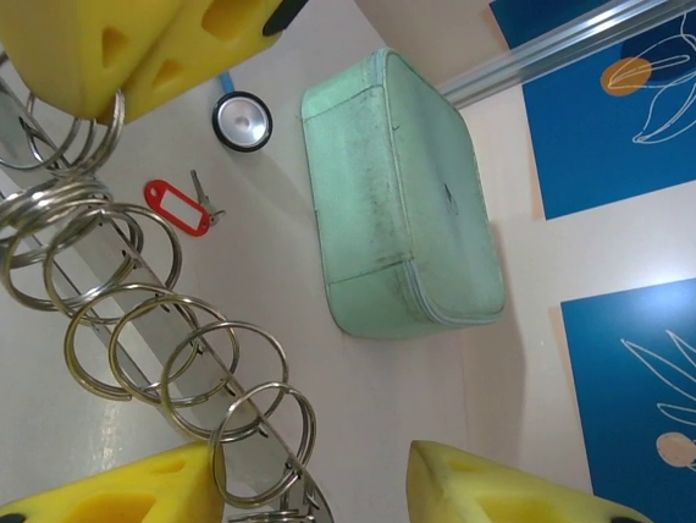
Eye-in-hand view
Could you tell me the side and height adjustment to line the gripper up with the stethoscope @ [242, 120]? (in centimeters) 6 centimeters left, 3 centimeters up
how far is the hand from the red-tagged key @ [180, 205] at the finger tips
(in centimeters) about 25 centimeters
How far is the stethoscope @ [242, 120] beyond where the jaws currently end, along the gripper axis? (in centimeters) about 31 centimeters
